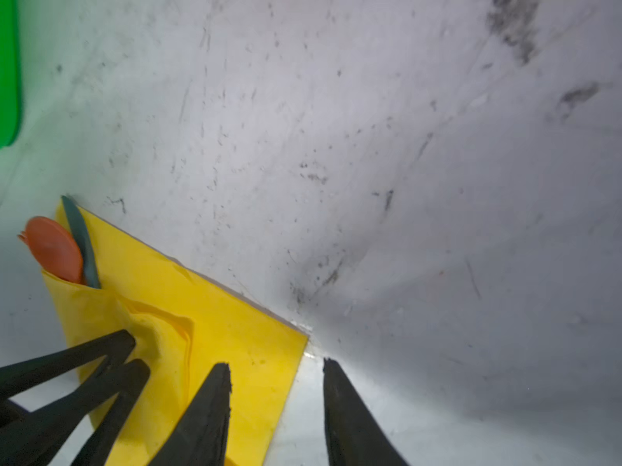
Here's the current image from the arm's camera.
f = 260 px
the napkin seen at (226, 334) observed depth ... 5.6 in
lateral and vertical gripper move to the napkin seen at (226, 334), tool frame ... left by 0.9 in / down by 1.0 in
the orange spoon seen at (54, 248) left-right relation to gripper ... left
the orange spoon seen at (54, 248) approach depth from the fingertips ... 3.6 in
